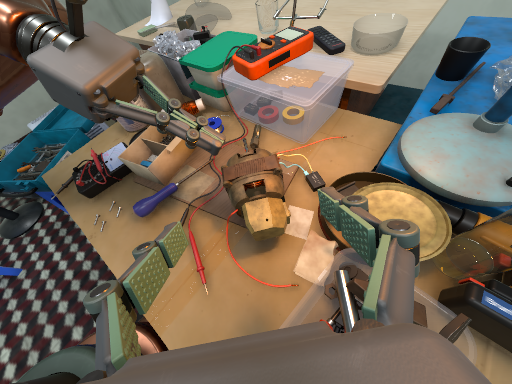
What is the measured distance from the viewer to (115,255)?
1.271 ft

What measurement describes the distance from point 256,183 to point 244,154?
74 millimetres

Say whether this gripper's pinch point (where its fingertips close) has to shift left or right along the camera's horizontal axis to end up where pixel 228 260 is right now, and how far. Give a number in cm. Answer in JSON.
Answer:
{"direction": "left", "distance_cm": 4.4}

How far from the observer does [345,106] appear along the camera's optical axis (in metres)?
0.585

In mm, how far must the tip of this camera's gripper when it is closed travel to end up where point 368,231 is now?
94

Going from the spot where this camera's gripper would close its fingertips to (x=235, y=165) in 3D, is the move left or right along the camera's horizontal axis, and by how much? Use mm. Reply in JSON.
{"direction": "left", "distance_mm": 29}

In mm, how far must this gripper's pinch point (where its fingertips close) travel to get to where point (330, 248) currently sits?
201

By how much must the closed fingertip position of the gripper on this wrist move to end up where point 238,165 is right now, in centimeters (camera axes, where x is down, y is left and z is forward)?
(-6.8, 2.4, 14.9)

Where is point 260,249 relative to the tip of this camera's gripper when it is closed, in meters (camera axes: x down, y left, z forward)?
(0.078, -0.013, 0.177)

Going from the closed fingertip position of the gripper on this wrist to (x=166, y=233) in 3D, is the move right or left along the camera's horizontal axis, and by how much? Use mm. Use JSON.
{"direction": "left", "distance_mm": 66}

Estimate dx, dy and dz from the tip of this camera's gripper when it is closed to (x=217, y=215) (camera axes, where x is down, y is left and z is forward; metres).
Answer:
(0.022, 0.073, 0.220)

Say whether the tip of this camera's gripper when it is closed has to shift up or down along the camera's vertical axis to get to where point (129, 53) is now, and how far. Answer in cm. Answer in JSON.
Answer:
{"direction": "up", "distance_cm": 19.0}

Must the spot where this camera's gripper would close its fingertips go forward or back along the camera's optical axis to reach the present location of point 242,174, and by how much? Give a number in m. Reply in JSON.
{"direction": "forward", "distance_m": 0.137}

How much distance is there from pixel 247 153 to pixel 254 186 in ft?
0.252

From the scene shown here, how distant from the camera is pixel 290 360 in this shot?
36 mm

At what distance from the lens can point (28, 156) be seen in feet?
3.560

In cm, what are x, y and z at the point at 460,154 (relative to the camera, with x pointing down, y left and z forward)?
(-5.9, -32.1, 30.4)

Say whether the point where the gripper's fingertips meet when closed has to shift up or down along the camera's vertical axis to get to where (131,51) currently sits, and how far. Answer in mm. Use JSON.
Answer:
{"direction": "up", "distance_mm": 193}

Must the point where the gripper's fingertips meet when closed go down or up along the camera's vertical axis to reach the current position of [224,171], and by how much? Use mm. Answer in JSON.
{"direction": "up", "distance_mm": 58}

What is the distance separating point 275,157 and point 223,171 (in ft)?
0.289
